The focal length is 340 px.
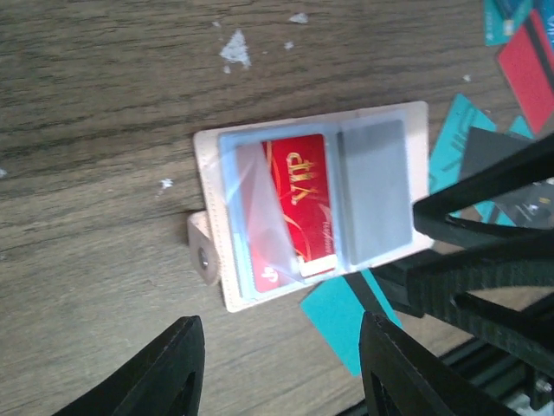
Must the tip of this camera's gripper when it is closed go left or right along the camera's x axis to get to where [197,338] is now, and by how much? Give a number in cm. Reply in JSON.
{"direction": "left", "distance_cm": 2.2}

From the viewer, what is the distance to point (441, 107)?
0.798 ft

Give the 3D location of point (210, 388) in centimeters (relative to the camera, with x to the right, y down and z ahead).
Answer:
(-4.3, 10.8, 20.6)

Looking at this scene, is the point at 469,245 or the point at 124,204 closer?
the point at 469,245

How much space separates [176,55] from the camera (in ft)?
0.542

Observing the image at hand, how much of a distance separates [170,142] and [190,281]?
0.076 metres

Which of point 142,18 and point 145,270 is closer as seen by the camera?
point 142,18

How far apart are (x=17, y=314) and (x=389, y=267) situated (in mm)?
221

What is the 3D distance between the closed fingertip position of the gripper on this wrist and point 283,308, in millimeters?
125

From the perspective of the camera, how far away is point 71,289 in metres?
0.164

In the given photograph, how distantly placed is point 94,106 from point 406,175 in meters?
0.188

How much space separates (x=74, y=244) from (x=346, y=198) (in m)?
0.152

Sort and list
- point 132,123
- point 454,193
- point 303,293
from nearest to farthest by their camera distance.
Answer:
1. point 454,193
2. point 132,123
3. point 303,293

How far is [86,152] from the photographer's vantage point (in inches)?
6.18

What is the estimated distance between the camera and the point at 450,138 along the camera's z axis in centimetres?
25.2

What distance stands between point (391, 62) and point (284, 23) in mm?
78

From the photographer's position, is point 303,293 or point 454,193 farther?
point 303,293

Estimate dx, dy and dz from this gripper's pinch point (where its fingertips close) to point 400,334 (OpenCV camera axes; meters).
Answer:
(0.026, -0.007, -0.019)

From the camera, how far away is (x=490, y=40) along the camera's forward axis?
0.824 ft

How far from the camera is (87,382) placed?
0.574 feet

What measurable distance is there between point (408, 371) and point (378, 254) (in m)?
0.171

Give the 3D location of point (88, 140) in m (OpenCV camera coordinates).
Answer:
(-0.089, -0.033, 0.156)

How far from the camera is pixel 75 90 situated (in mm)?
151

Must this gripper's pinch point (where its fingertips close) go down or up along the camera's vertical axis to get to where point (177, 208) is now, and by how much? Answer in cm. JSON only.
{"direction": "up", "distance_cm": 3.6}

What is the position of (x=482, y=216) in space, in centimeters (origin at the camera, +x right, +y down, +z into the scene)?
(16.9, 0.4, 28.2)

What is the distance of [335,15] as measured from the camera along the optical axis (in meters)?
0.196

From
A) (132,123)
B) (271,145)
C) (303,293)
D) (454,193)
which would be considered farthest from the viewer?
(303,293)
